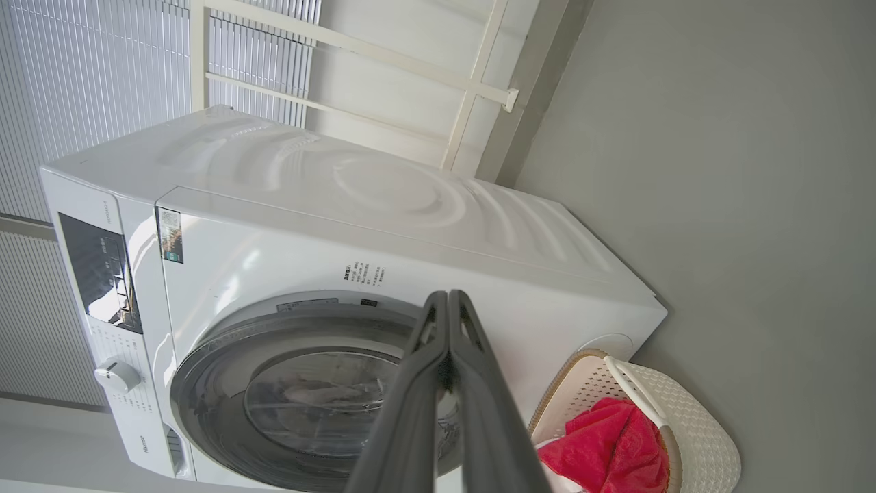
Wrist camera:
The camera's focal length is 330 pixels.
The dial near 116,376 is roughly 5.1 cm across.
